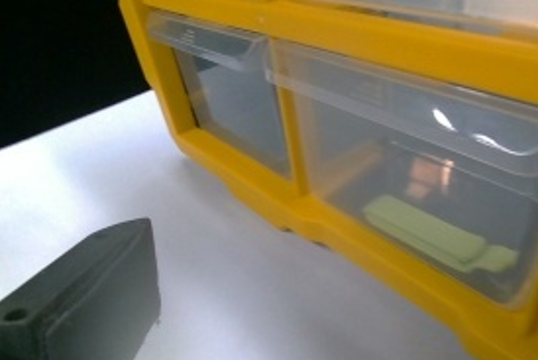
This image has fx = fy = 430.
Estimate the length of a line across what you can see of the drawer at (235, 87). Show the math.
True size ≈ 8.6 cm
Endpoints: (200, 23), (284, 176)
Apparent size = √((284 - 200)² + (176 - 23)²) = 175 px
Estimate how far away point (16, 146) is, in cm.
35.7
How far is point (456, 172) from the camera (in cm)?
14.4
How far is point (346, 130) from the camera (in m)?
0.18
